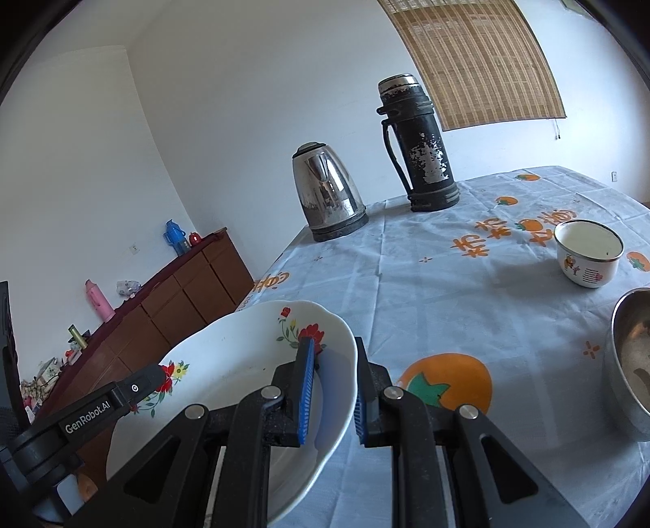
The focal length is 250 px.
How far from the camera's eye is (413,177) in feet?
1.738

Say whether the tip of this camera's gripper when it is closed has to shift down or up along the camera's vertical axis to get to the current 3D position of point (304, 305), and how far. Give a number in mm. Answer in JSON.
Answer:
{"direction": "up", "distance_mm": 20}

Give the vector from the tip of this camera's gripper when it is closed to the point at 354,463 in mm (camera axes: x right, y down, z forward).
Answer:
(20, 108, 28)

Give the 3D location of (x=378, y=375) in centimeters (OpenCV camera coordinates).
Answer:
(2.0, 3.7, 9.2)

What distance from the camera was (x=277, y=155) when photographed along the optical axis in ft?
6.006

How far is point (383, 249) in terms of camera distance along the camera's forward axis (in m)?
0.466

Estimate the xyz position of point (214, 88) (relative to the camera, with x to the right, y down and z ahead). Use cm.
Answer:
(-100.7, -170.5, 157.0)

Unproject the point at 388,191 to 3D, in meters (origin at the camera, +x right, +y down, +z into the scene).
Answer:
(0.460, -0.668, 1.775)

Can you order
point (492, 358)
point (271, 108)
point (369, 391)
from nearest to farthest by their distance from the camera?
point (369, 391)
point (492, 358)
point (271, 108)

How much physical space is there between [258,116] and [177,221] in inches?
55.94

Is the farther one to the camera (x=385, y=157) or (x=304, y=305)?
(x=385, y=157)

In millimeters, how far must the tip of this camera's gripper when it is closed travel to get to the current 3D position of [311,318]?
26

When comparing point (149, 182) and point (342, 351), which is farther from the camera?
point (149, 182)

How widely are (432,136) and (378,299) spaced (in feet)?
1.306

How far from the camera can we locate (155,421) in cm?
12.6

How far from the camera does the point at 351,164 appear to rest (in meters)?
1.733

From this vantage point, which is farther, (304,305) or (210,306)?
(210,306)

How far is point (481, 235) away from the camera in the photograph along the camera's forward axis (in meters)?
0.363

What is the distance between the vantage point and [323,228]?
2.072 ft

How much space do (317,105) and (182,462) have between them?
2000 millimetres

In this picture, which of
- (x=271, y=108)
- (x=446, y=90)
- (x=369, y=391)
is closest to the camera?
(x=369, y=391)

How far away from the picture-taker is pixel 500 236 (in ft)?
1.098

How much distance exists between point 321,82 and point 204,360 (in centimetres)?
195.9

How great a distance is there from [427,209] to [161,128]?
2.861m

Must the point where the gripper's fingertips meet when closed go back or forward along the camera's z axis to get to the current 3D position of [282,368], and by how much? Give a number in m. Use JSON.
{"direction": "back", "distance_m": 0.030}

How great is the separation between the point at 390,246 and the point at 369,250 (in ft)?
0.134

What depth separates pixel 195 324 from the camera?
186.9cm
